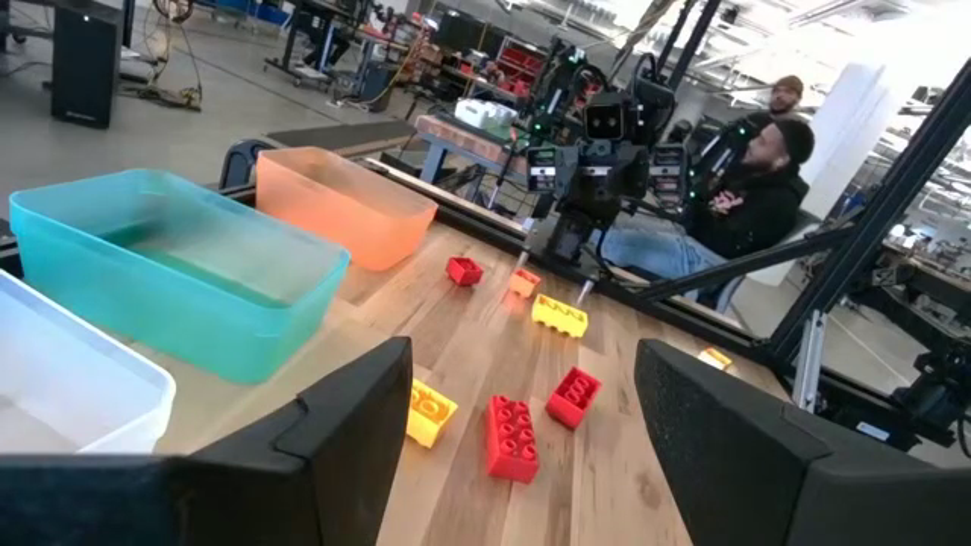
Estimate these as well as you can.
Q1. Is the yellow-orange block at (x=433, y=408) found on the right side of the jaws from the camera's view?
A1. no

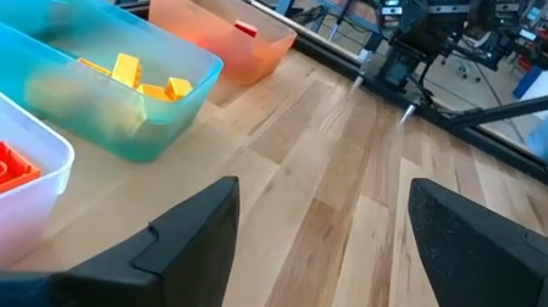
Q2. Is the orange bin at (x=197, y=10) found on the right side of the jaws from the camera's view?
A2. no

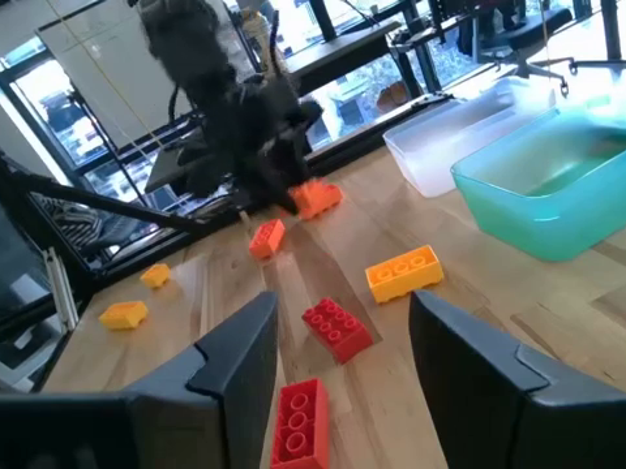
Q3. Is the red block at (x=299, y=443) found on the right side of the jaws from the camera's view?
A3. no

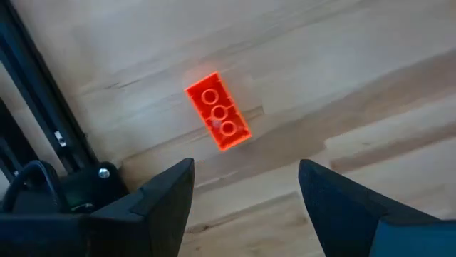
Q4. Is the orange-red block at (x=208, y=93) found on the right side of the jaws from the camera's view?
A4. no

